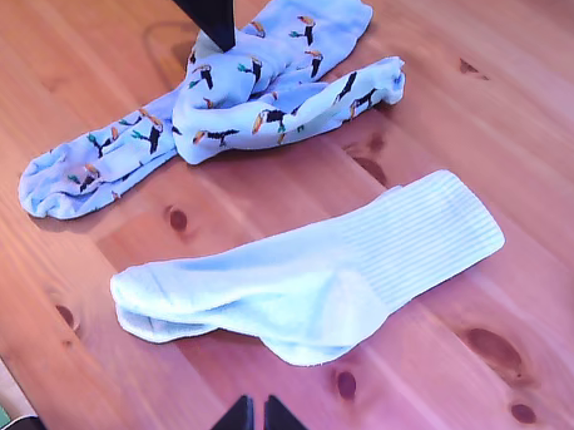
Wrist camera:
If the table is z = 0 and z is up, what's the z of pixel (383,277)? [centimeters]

2.0 centimeters

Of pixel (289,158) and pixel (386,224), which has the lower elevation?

pixel (289,158)

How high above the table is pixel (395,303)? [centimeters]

1.5 centimeters

